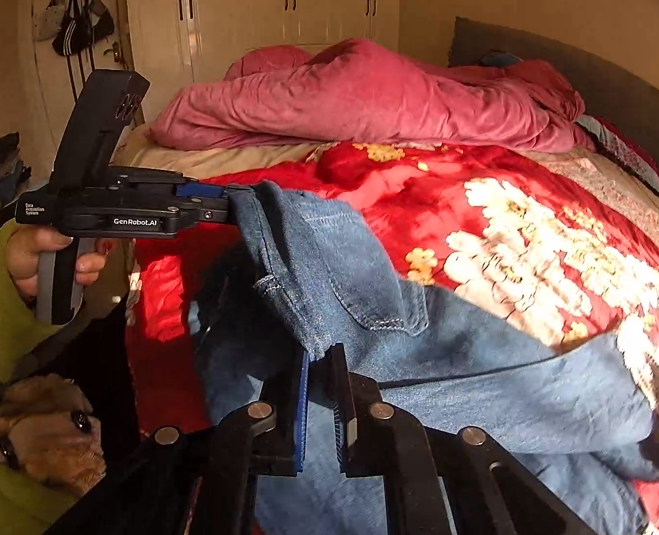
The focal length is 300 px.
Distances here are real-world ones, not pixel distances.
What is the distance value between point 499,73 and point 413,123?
121.2 cm

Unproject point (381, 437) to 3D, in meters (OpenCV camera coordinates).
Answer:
(0.014, 0.044, 0.068)

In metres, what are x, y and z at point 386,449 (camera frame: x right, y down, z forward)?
(0.015, 0.045, 0.064)

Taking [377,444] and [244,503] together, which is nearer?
[244,503]

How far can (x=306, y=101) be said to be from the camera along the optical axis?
46.1 cm

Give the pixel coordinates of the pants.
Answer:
[347,289]

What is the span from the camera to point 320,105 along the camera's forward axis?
0.465 meters

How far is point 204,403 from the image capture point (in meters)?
0.167

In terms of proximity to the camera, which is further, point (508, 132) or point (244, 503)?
point (508, 132)

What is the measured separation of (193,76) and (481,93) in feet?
6.258

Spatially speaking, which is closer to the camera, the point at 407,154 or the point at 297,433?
the point at 297,433

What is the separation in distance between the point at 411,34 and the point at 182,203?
301.9 cm

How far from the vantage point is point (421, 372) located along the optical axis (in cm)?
16.1

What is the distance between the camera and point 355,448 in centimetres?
6.7

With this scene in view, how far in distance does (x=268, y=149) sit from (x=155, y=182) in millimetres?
372

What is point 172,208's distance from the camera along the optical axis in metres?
0.153

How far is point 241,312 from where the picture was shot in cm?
20.1

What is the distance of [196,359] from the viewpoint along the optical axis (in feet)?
0.614
